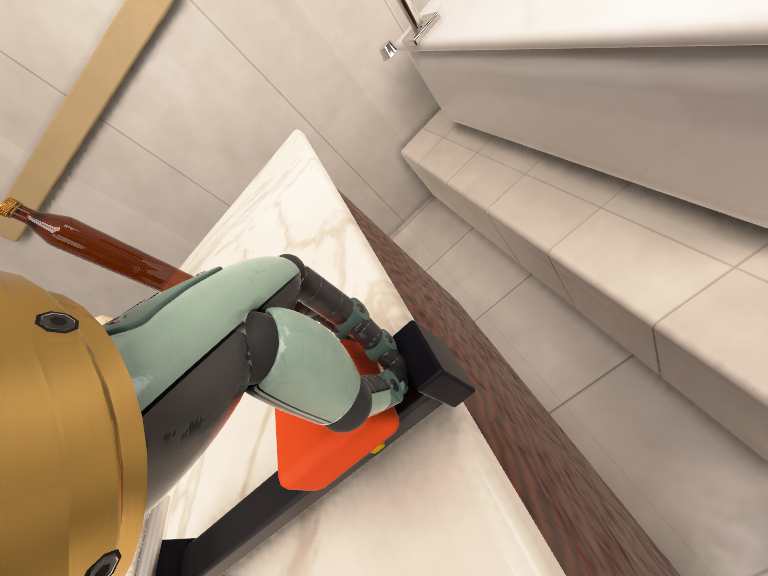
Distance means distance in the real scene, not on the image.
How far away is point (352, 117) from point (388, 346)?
1.675 meters

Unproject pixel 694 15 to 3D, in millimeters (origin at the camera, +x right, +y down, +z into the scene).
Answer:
(408, -358, 396)

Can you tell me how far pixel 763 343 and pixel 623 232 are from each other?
327 millimetres

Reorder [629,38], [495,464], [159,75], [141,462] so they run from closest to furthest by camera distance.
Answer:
[141,462], [495,464], [629,38], [159,75]

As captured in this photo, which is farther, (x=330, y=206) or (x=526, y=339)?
(x=526, y=339)

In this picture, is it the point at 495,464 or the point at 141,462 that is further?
the point at 495,464

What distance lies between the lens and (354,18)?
1321mm

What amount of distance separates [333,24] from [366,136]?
18.53 inches

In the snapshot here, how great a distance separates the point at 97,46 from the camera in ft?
3.616

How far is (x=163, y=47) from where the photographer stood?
46.78 inches

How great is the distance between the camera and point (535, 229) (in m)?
0.897

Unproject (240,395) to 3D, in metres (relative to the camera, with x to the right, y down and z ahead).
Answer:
(-0.031, 0.024, 0.066)

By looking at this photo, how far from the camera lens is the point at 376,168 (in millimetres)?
1739

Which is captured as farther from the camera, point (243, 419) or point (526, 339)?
point (526, 339)

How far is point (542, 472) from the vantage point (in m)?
0.375

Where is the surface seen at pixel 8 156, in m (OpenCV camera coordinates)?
(-1.531, -0.536, 1.229)

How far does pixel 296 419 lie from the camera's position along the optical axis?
0.485 feet

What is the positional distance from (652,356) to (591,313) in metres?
0.200

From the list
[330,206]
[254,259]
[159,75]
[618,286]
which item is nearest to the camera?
[254,259]

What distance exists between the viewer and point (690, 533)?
2.282 ft

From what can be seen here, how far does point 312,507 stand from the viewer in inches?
7.54

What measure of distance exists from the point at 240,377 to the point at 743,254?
0.889 metres

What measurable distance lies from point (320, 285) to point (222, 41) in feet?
5.327
